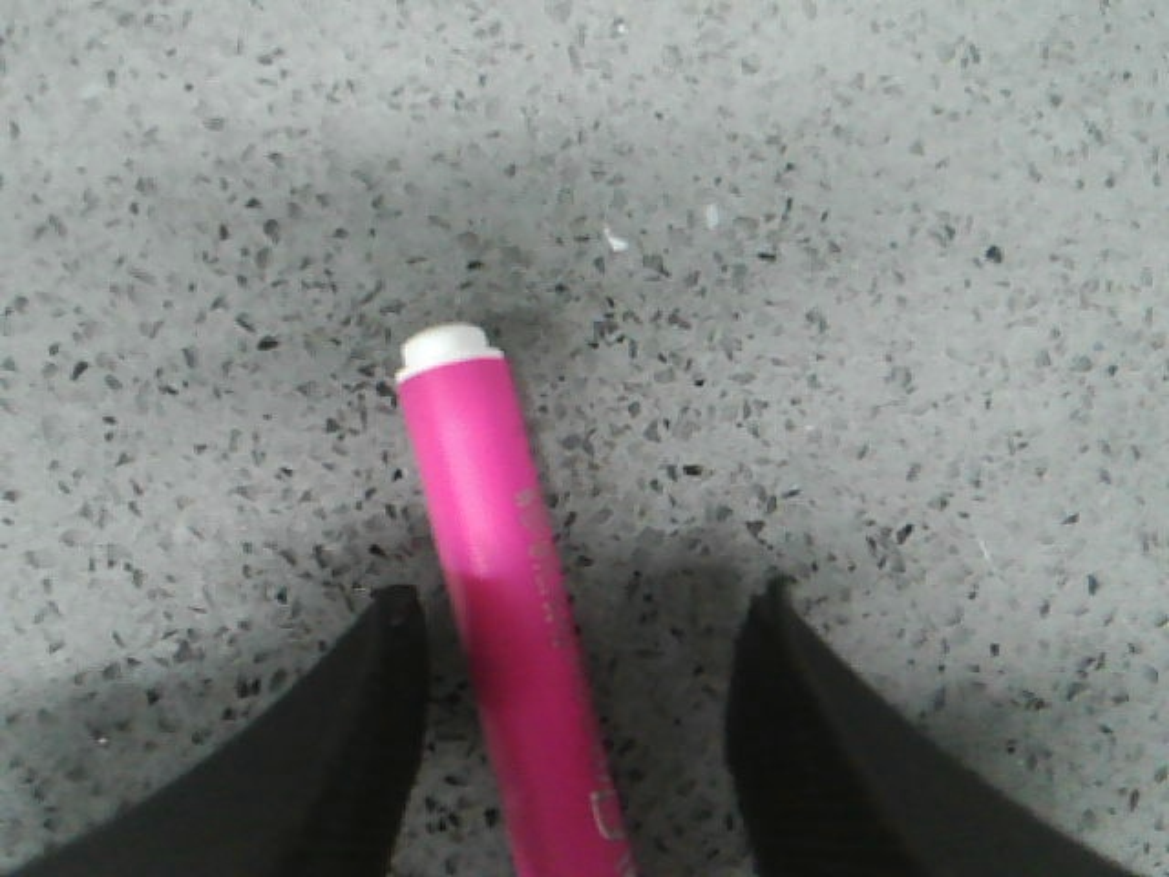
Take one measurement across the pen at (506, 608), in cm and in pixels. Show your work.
Real size ≈ 1.5 cm
Opposite edges: (457, 620), (565, 594)
Size in pixels = sqrt((565 - 457)^2 + (620 - 594)^2) = 111 px
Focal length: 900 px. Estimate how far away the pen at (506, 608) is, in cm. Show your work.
Depth = focal length * real size / size in pixels = 900 * 1.5 / 111 = 12.2 cm
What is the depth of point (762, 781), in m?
0.105
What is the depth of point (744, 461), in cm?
13.6
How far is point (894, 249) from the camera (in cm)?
14.3
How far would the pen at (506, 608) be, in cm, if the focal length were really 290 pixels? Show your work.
Depth = focal length * real size / size in pixels = 290 * 1.5 / 111 = 3.9 cm
